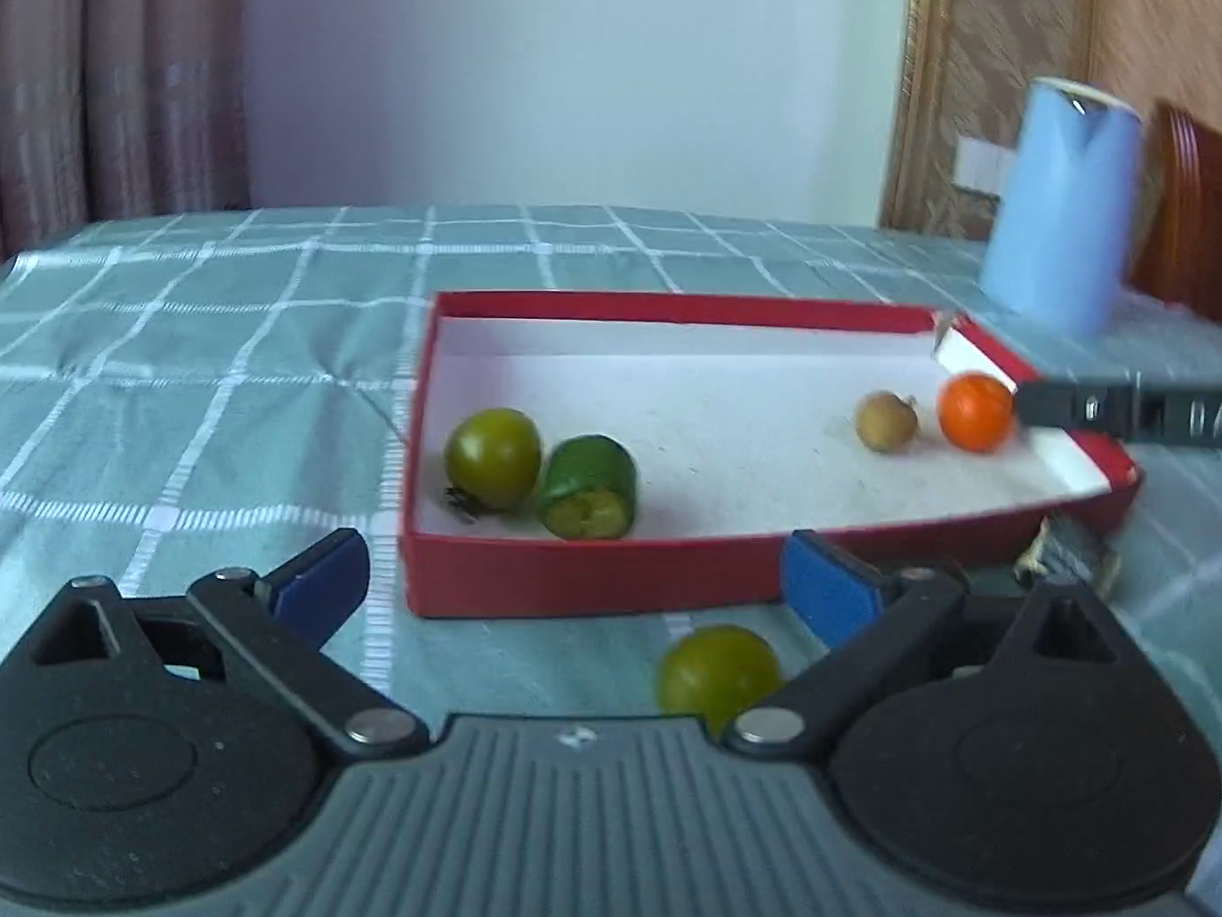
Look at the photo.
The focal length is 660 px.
Operator: The green tomato near (494, 451) stays where it is. Does the red tray near (730, 399) need to be moved left or right to reach it?
Robot: left
Operator: On the image's horizontal axis, does the small brown fruit near (884, 419) fall left or right of the green tomato near (494, 451)?
Robot: right
Operator: For the red tray near (730, 399) to end up at the orange near (973, 407), does it shift right or left?
Robot: right
